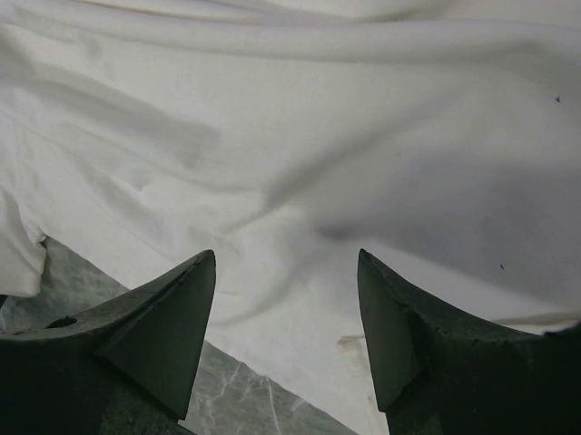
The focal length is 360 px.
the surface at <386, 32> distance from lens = 0.126 metres
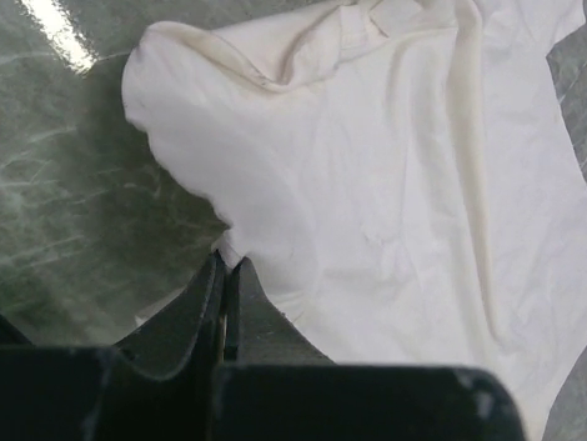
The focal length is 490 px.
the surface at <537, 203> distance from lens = 0.545 metres
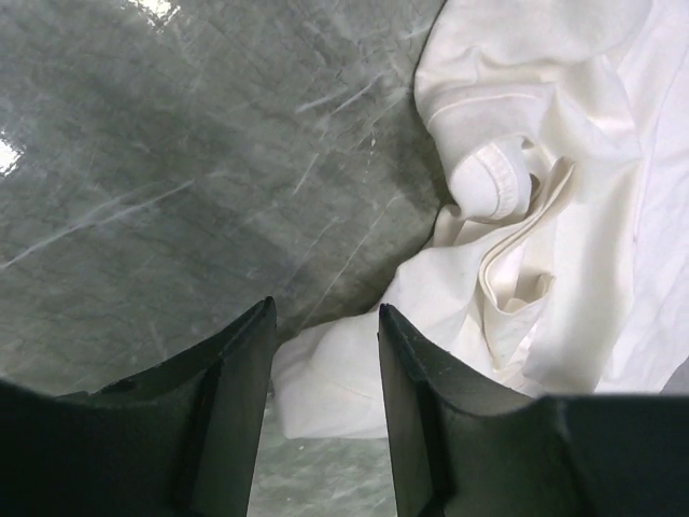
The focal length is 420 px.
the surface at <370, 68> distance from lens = 0.173 metres
